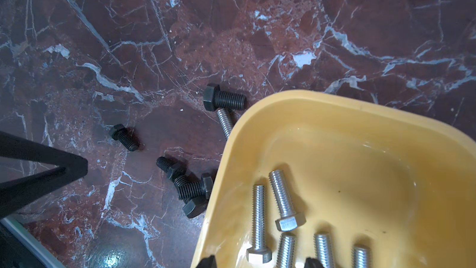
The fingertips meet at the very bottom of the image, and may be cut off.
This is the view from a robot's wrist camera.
the move, not forward, that aims the claw at the box located at column 443, row 157?
=> Right 116 mm, up 29 mm
Tell me the distance from the camera to the box located at column 443, row 157.
=> 126 mm
